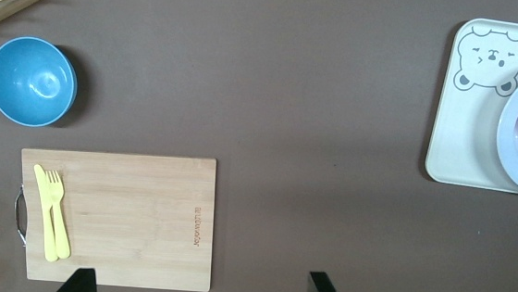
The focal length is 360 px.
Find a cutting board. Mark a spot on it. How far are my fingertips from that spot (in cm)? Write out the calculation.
Where the fingertips would meet: pixel (202, 291), depth ≈ 16.4 cm
Cutting board: pixel (139, 211), depth ≈ 61.1 cm
Ahead = object depth - fingertip depth = 61.1 - 16.4 = 44.7 cm
Right of the fingertips ≈ -13.6 cm
Down from the fingertips ≈ 3.3 cm
Straight-line distance = √(ahead² + right² + down²) = √(44.7² + (-13.6)² + 3.3²) = 46.8 cm
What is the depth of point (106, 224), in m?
0.616
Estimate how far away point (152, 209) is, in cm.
61.1
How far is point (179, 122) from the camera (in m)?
0.600
